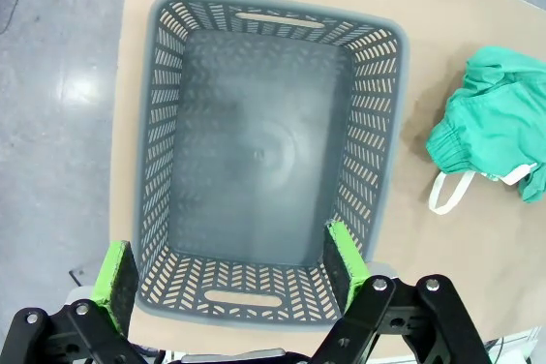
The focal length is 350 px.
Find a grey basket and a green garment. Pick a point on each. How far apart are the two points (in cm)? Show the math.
Grey basket: pixel (271, 98), depth: about 40.1 cm
Green garment: pixel (491, 132), depth: about 31.6 cm
Gap across the image: about 24.6 cm
Depth gap = 40.1 - 31.6 = 8.5 cm
Distance = sqrt(gap across the image^2 + depth gap^2) = sqrt(24.6^2 + 8.5^2) = 26.0 cm
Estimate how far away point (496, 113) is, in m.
0.32
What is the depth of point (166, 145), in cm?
37.5
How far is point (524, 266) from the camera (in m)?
0.43
